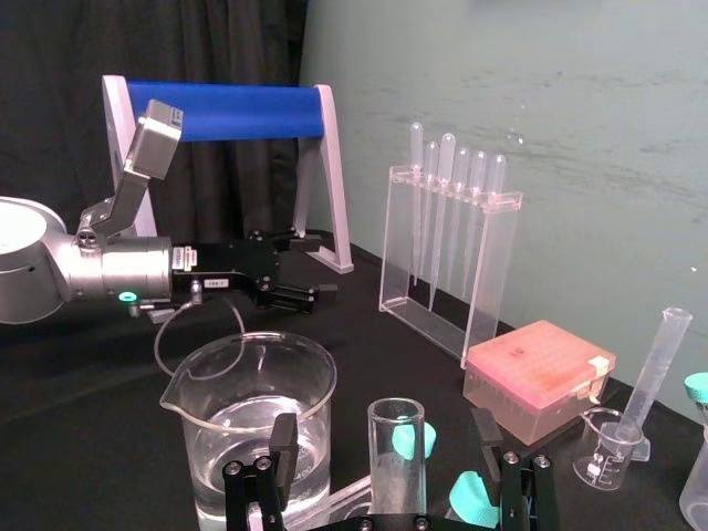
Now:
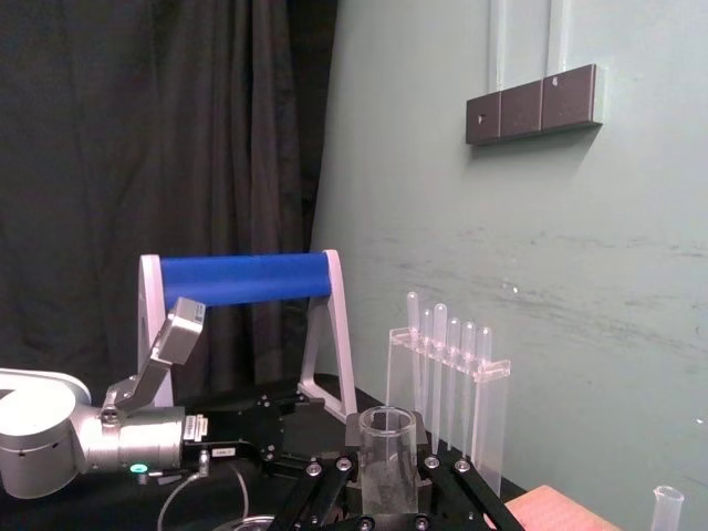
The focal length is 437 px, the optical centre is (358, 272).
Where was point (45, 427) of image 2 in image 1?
[16, 248]
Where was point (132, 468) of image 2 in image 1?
[120, 296]
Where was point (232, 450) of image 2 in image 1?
[225, 281]
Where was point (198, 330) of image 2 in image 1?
[176, 137]
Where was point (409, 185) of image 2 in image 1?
[410, 21]
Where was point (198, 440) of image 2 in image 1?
[188, 270]
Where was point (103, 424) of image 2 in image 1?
[81, 249]
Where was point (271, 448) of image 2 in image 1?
[267, 279]
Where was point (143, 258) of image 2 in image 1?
[106, 79]
